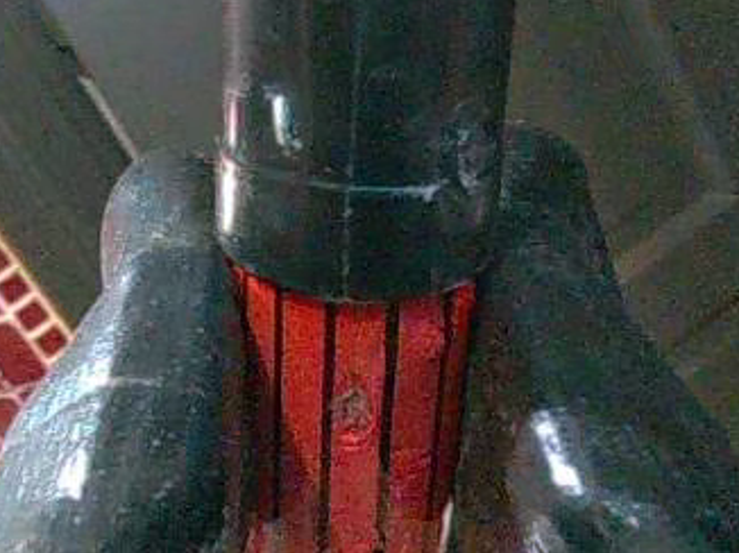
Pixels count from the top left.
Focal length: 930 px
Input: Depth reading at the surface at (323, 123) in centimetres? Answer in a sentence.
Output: From the viewpoint of this photo, the surface at (323, 123) is 6.4 cm away.
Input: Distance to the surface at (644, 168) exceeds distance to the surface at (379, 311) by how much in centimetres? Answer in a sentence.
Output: The difference in camera distance, the surface at (644, 168) minus the surface at (379, 311), is 57.8 cm.
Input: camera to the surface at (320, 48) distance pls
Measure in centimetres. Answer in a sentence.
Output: The picture puts the surface at (320, 48) at a depth of 6.2 cm.
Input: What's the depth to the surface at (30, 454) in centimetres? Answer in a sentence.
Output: The surface at (30, 454) appears at a camera distance of 6.0 cm.
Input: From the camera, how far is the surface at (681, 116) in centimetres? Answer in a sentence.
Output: The picture puts the surface at (681, 116) at a depth of 64.9 cm.
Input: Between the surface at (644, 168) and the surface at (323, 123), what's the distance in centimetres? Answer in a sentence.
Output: The 3D distance between the surface at (644, 168) and the surface at (323, 123) comes to 61.8 cm.
